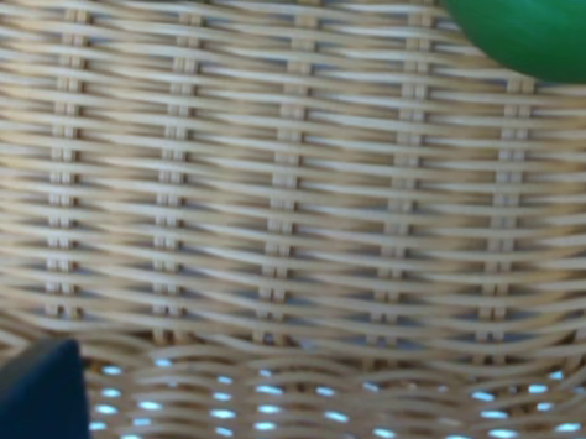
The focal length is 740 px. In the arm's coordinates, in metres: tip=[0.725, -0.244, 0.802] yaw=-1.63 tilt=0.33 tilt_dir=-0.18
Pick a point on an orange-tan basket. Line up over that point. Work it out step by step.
Orange-tan basket: pixel (323, 238)
Where the gripper would land: (354, 286)
Error right in the image ≈ -0.008 m
Error up in the image ≈ 0.013 m
Image right, in the arm's axes = (cos(yaw), sin(yaw)) = (cos(-1.63), sin(-1.63)) = (-0.059, -0.998)
Image up, in the arm's axes = (-sin(yaw), cos(yaw)) = (0.998, -0.059)
Move = error right * image right + error up * image up = -0.008 * (-0.059, -0.998) + 0.013 * (0.998, -0.059) = (0.013, 0.007) m
New position = tip + move = (0.725, -0.244) + (0.013, 0.007) = (0.738, -0.237) m
Length of the move = sqrt(0.013^2 + 0.007^2) = 0.015 m
Lined up to begin with (within 0.02 m)? 0.015 < 0.02, so yes
